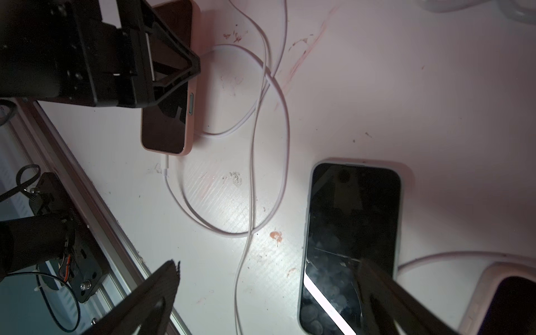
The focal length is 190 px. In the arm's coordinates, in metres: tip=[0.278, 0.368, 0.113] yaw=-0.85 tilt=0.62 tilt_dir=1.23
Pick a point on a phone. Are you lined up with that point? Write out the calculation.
Phone: pixel (354, 193)
Spot straight below the gripper: (297, 225)
Offset right in the picture ~ 0.051 m
Offset up in the picture ~ 0.032 m
Picture right, in the arm's axes = (cos(yaw), sin(yaw)) = (cos(-0.85), sin(-0.85)) = (0.660, -0.751)
Picture up, in the arm's axes = (-sin(yaw), cos(yaw)) = (0.751, 0.660)
Move = offset right * picture right + offset up * picture up = 0.051 * (0.660, -0.751) + 0.032 * (0.751, 0.660) = (0.058, -0.017) m
Target = tip + move = (0.278, 0.368) + (0.058, -0.017) = (0.336, 0.351) m
Length of the move = sqrt(0.058**2 + (-0.017)**2) = 0.060 m
Lined up (within 0.02 m)? 0.060 >= 0.02, so no
